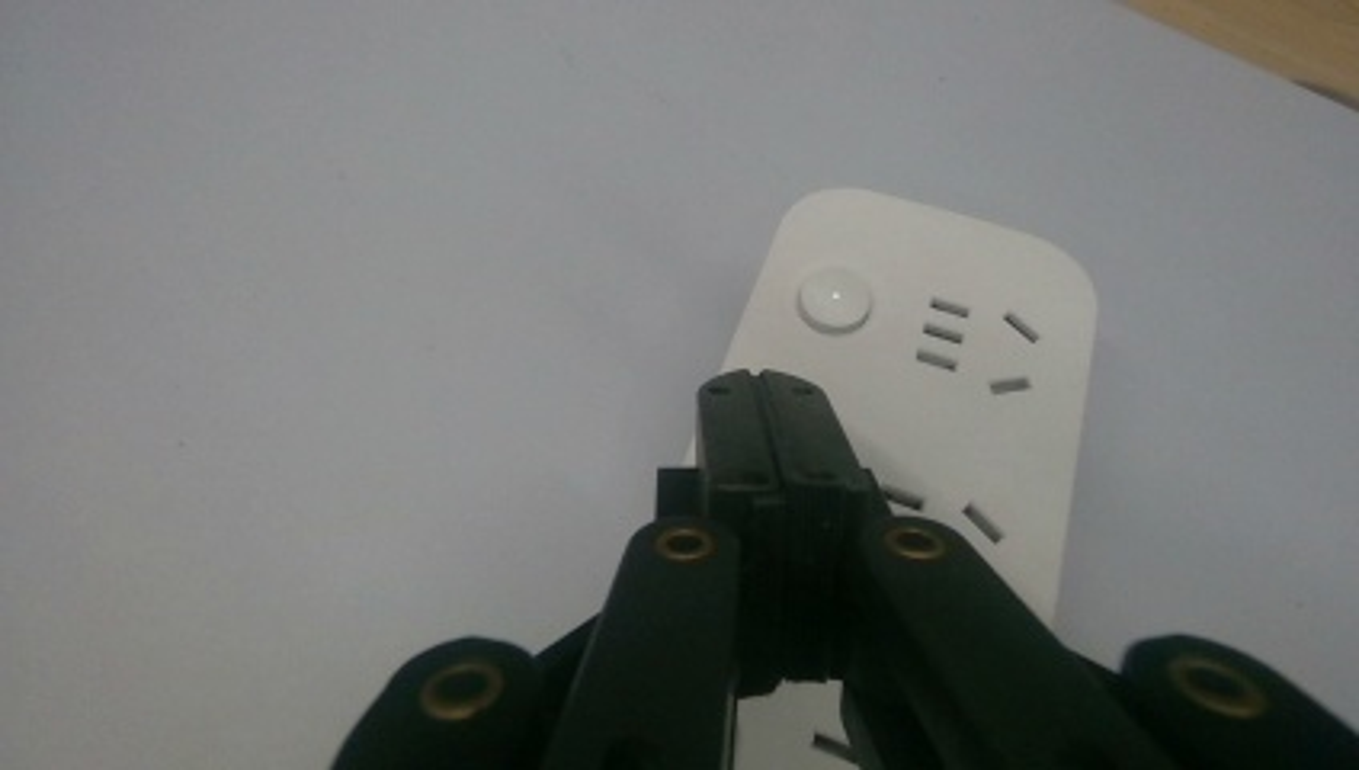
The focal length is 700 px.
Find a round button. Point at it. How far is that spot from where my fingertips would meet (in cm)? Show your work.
Where the fingertips would meet: at (733, 425), depth ~ 11.2 cm
Round button: at (831, 296), depth ~ 13.9 cm
Ahead = object depth - fingertip depth = 13.9 - 11.2 = 2.7 cm
Right of the fingertips ~ 2.2 cm
Down from the fingertips ~ -2.4 cm
Distance = sqrt(ahead**2 + right**2 + down**2) = sqrt(2.7**2 + 2.2**2 + (-2.4)**2) = 4.2 cm
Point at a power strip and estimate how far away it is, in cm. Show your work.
Location: (918, 309)
Edge pixels: (783, 226), (1074, 452)
Size in the image = sqrt((1074 - 783)**2 + (452 - 226)**2) = 368 px
True size ~ 7.1 cm
Depth = focal length * true size / size in the image = 700 * 7.1 / 368 = 13.5 cm
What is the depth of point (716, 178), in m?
0.197
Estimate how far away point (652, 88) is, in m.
0.214
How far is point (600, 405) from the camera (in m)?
0.166
